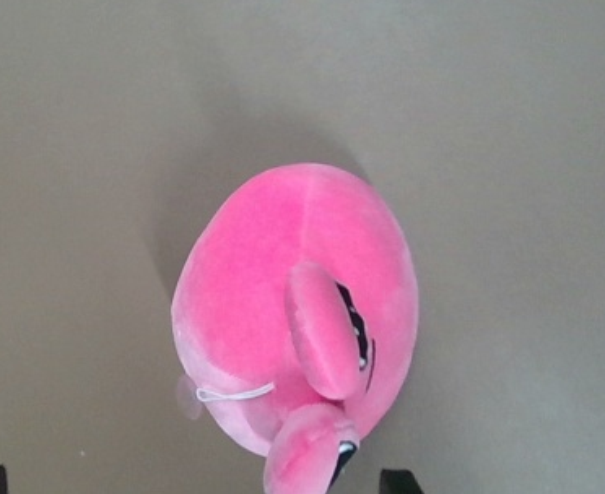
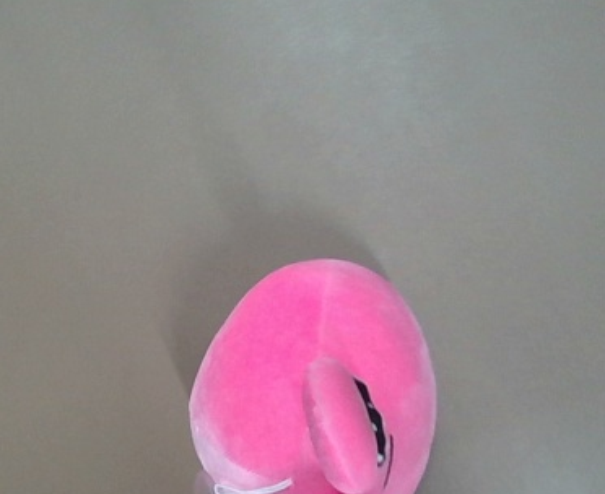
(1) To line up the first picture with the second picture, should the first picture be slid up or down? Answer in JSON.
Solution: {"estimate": "down"}
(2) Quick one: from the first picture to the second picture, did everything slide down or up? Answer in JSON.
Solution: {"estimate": "down"}
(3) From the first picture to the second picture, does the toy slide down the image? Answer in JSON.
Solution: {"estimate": "yes"}
